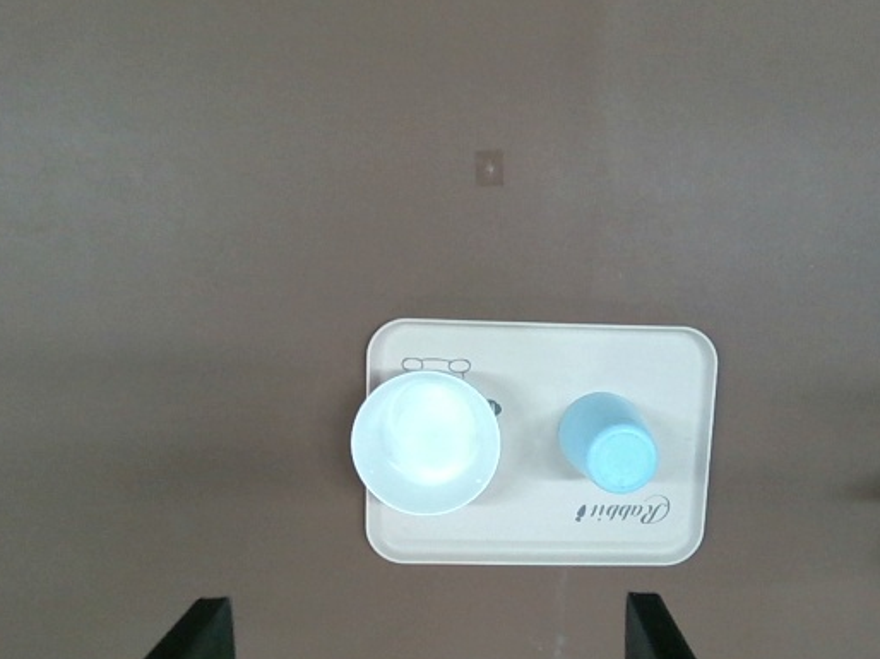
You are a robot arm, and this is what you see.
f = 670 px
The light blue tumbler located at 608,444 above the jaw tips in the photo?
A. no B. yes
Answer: B
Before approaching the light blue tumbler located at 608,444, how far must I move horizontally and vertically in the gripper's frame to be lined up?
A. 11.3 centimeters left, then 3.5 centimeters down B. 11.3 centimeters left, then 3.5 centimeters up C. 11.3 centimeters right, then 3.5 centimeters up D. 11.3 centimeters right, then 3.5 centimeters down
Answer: D
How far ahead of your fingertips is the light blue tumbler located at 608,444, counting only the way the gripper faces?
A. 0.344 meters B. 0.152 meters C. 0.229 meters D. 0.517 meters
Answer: A
